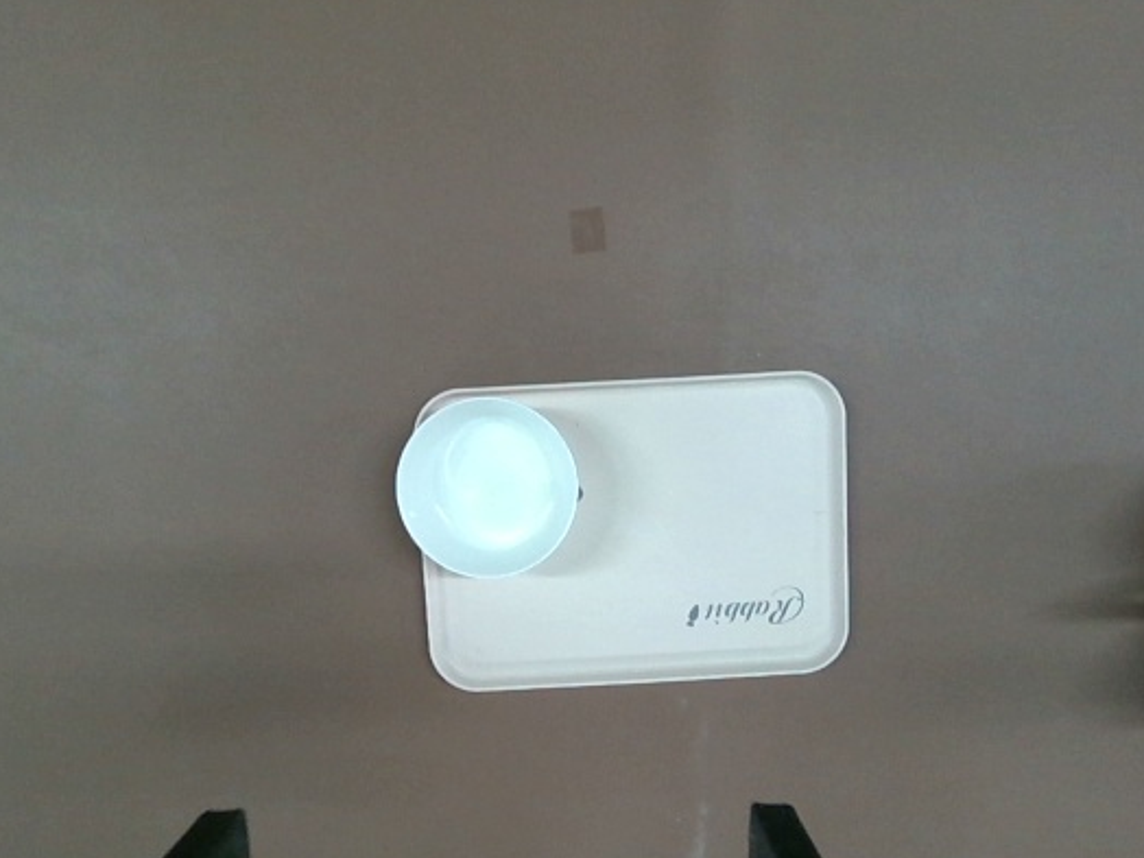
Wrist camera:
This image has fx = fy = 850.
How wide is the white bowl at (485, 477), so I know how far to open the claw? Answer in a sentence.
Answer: Edge to edge, the white bowl at (485, 477) spans 12.0 centimetres.
